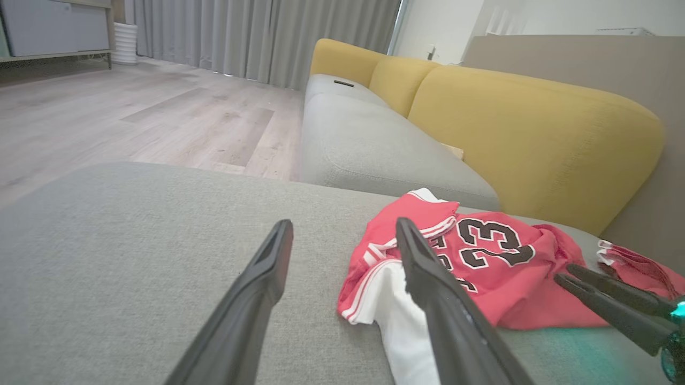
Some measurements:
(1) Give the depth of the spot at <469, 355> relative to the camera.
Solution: It's about 6 cm away.
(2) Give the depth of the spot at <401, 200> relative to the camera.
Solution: It's about 42 cm away.
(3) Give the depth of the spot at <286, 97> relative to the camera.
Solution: It's about 293 cm away.
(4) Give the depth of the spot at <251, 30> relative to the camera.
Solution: It's about 312 cm away.
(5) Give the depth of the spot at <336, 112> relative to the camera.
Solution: It's about 106 cm away.
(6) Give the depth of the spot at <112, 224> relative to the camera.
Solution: It's about 26 cm away.
